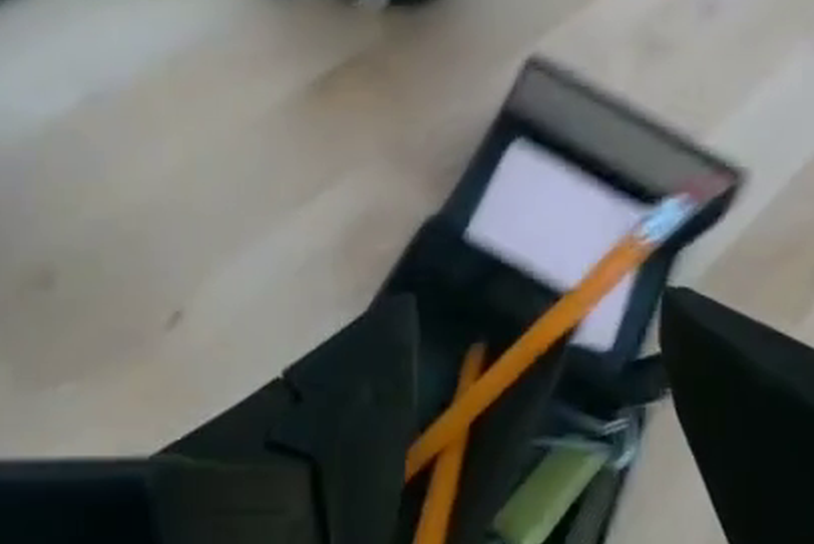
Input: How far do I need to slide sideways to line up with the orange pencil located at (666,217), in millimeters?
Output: 39 mm right
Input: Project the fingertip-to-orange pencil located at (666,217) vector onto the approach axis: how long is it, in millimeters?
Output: 57 mm
